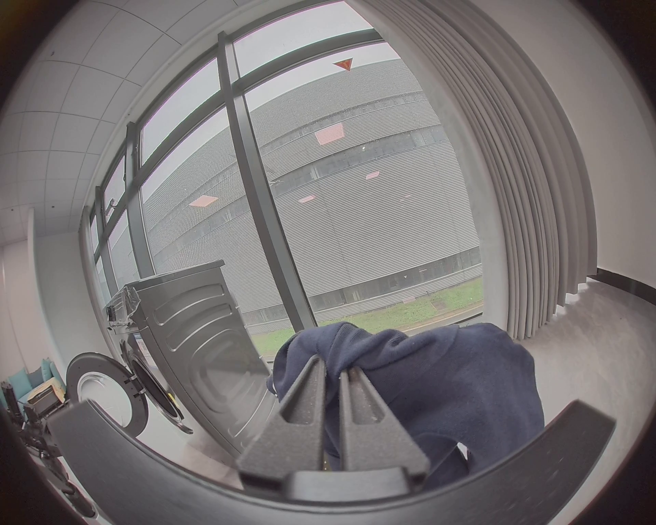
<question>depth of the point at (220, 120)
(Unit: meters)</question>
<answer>0.927 m</answer>
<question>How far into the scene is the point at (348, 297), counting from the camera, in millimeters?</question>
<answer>1022 mm</answer>
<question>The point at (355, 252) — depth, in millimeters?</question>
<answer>960 mm</answer>
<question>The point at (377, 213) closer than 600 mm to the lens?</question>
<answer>no</answer>
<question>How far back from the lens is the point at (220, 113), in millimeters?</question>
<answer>916 mm</answer>
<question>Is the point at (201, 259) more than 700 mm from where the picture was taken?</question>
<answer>yes</answer>
